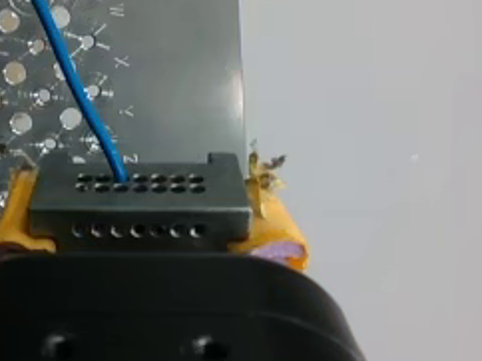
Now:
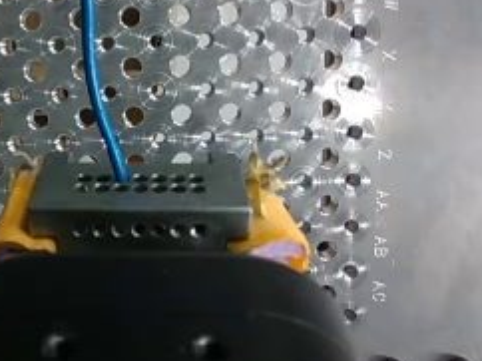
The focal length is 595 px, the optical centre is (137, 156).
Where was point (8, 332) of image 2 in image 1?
on the gripper
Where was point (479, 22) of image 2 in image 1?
[203, 24]
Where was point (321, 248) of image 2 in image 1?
hidden
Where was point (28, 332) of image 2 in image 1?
on the gripper
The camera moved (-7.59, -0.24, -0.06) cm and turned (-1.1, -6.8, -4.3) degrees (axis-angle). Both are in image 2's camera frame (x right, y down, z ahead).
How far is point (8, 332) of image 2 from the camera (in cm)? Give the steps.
Same point in image 1: it moves with the camera, so can't triangulate
Estimated depth ≈ 7.5 cm
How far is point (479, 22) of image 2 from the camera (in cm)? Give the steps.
Same point in image 1: (203, 24)
Lens distortion: small
With the camera's turn undone = (203, 24) rotated by (1.1, 6.8, 4.3) degrees = (287, 17)
Parallax in x = 287 - 479 = -192 px
Pixels from centre = 287 - 137 = 150 px
Depth = (focal length × move right - pixels from centre × move ahead) / parallax = (595 × (-7.59) - 150 × (-0.06)) / (-192) = (-4516.05 - (-9)) / (-192) = -4507.05 / (-192) = 23.5 cm
